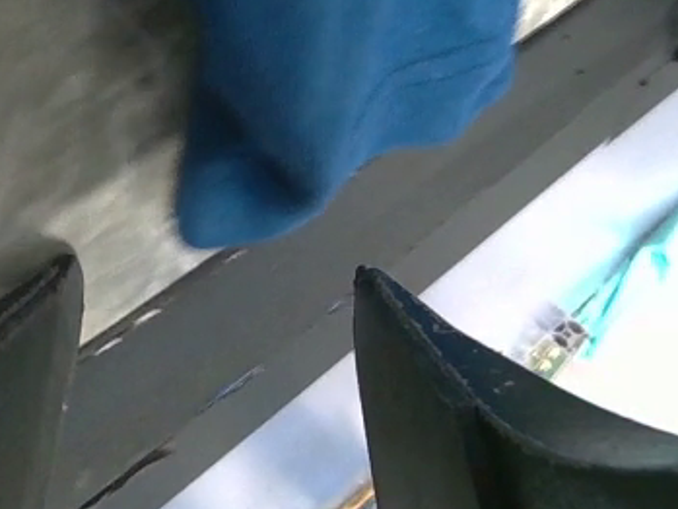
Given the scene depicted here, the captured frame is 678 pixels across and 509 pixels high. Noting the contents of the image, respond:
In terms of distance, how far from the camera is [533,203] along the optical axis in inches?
14.17

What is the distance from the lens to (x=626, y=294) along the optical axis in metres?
0.79

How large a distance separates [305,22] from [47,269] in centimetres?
6.5

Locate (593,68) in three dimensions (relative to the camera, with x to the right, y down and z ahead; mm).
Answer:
(92, -68, 285)

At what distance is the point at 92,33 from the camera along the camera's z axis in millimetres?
109

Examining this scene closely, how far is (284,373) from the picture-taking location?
0.27m

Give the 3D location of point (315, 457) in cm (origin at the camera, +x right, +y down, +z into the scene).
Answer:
(-1.3, 10.4, 40.4)

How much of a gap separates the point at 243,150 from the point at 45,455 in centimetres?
6.4

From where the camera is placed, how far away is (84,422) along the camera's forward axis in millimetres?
190

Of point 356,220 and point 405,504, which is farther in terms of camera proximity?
point 356,220

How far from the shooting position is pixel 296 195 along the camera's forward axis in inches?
6.03

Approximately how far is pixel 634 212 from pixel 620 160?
0.592 feet

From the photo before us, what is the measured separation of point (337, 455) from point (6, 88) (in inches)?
14.41

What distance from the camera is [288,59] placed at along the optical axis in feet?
0.38

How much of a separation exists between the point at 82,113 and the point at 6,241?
28 millimetres

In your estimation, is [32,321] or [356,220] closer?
[32,321]

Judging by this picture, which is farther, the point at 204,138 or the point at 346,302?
the point at 346,302

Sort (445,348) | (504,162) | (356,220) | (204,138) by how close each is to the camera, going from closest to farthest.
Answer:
(445,348)
(204,138)
(356,220)
(504,162)

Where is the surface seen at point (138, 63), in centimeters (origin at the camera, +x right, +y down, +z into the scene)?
(-3.3, -3.1, 12.0)

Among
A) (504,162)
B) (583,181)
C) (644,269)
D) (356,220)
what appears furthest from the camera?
(644,269)

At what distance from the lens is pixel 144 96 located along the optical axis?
0.417ft

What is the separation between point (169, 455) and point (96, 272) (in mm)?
108

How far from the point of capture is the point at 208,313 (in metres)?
0.20
